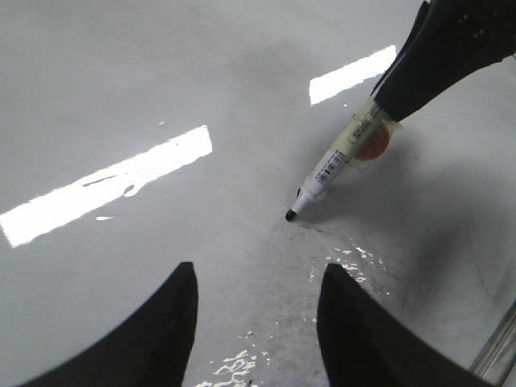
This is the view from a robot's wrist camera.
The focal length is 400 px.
How far sideways must you move the gripper to be aligned with the white marker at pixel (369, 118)? Reply in plain English.
Answer: Approximately 7.2cm right.
Please tell me how far I should go up or down in the gripper's own frame to center on the white marker. Reply in plain English.
Answer: 1.9cm up in the wrist view.
how far in front of the tool tip is the white marker, along the approach
Reply in plain English.
Answer: Around 14.8cm forward.
